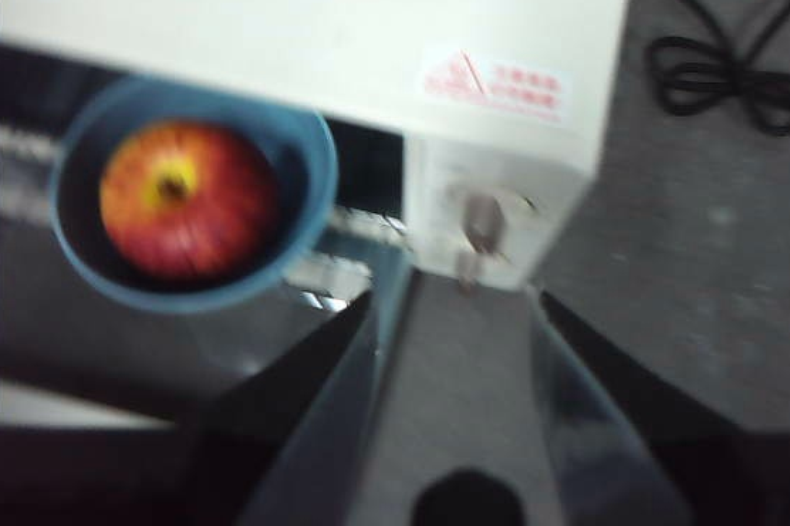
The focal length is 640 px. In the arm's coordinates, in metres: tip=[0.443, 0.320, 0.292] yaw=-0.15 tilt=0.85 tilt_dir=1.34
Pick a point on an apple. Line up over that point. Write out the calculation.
Apple: pixel (188, 198)
Spot straight below the gripper: (410, 438)
Offset right in the picture ≈ -0.101 m
Offset up in the picture ≈ 0.079 m
Picture right, in the arm's axes = (cos(yaw), sin(yaw)) = (cos(-0.15), sin(-0.15)) = (0.989, -0.149)
Picture up, in the arm's axes = (-sin(yaw), cos(yaw)) = (0.149, 0.989)
Move = offset right × picture right + offset up × picture up = -0.101 × (0.989, -0.149) + 0.079 × (0.149, 0.989) = (-0.088, 0.093) m
Target = tip + move = (0.443, 0.320) + (-0.088, 0.093) = (0.355, 0.413) m
Distance to move = √((-0.088)² + 0.093²) = 0.128 m
Lined up before moving (within 0.02 m)? 0.128 ≥ 0.02, so no
